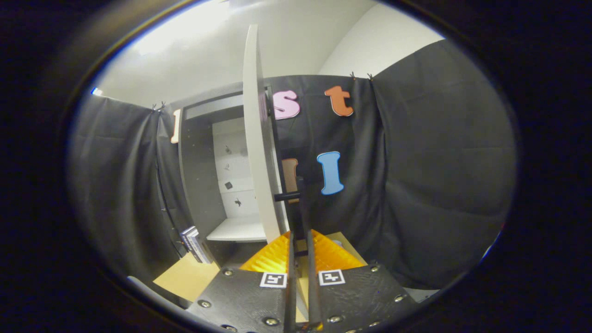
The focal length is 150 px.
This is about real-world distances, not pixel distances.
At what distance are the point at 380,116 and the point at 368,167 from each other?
7.62 inches

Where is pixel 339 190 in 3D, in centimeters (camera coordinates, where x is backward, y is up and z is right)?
(-39.3, -5.6, 10.6)

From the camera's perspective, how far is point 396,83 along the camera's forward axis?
0.299 m

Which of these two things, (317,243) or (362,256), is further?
(362,256)

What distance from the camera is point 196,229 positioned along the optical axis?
150 mm

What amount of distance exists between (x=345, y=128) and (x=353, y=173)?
0.142 m

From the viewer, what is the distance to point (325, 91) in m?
0.372

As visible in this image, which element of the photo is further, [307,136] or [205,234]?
[307,136]

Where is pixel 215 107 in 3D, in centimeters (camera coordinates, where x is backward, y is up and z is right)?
(-16.7, 10.3, -11.7)

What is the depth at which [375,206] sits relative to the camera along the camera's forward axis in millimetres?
411

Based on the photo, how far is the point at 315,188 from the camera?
0.381 m

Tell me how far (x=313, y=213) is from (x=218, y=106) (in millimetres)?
347

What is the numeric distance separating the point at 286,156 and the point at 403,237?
43.1 centimetres

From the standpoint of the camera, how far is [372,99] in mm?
393

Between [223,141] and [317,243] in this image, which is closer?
[317,243]

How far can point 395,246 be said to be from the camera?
14.11 inches

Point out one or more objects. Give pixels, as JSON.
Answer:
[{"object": "door handle", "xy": [287, 196]}, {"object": "open white cabinet door", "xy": [257, 152]}, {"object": "table", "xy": [185, 277]}]

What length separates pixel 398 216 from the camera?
1.187 feet
